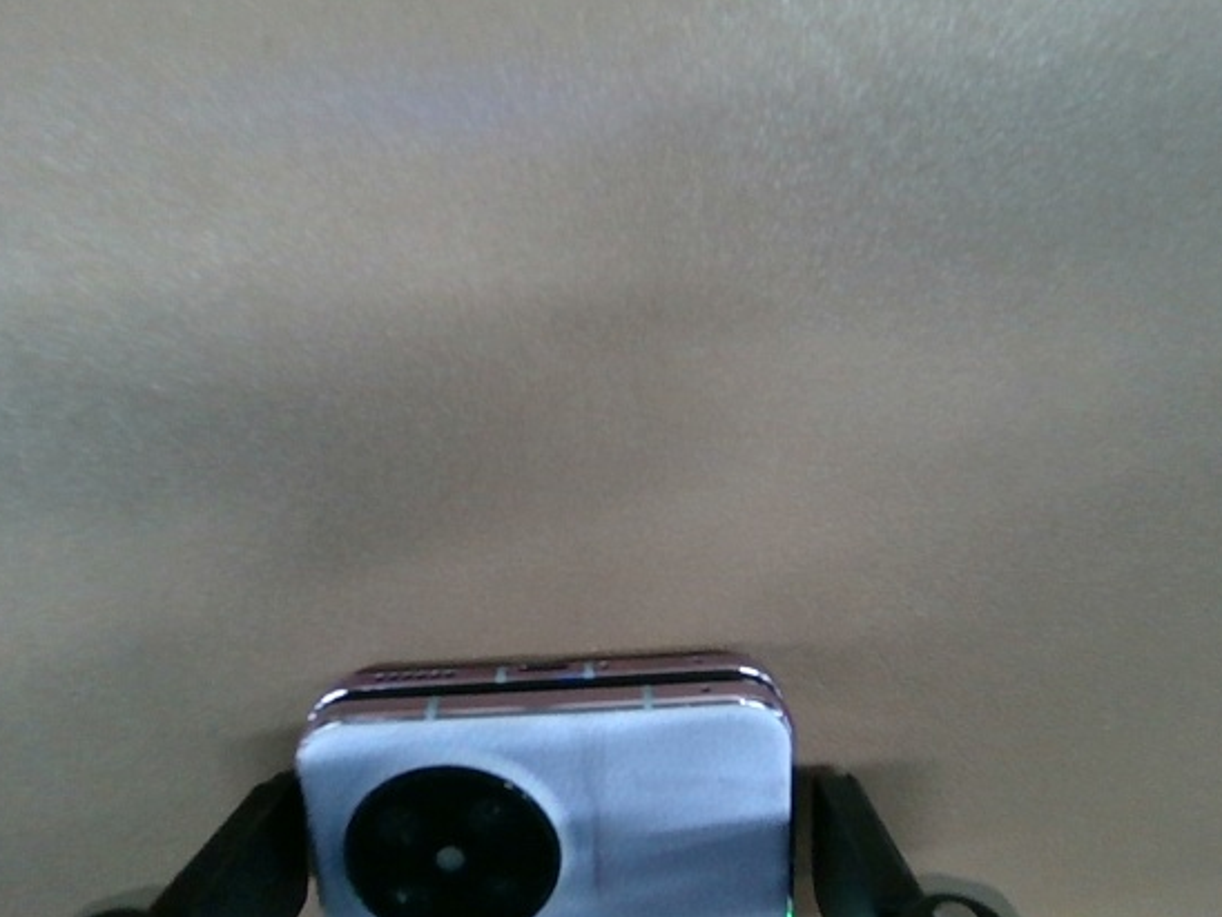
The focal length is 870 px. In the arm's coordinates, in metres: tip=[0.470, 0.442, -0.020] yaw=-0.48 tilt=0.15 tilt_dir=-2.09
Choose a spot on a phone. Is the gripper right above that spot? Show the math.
Phone: pixel (545, 833)
Spot straight below the gripper: (559, 793)
Gap right in the image ≈ 0.000 m
Gap up in the image ≈ 0.013 m (as if seen from straight overhead; perspective puts the point's pixel below the landing spot)
Image right, in the arm's axes = (cos(yaw), sin(yaw)) = (cos(-0.48), sin(-0.48)) = (0.887, -0.462)
Image up, in the arm's axes = (-sin(yaw), cos(yaw)) = (0.462, 0.887)
Move = gap right × image right + gap up × image up = 0.000 × (0.887, -0.462) + 0.013 × (0.462, 0.887) = (0.006, 0.012) m
Target = tip + move = (0.470, 0.442) + (0.006, 0.012) = (0.476, 0.454) m
Distance to move = √(0.006² + 0.012²) = 0.013 m
Lined up (within 0.02 m)? 0.013 < 0.02, so yes
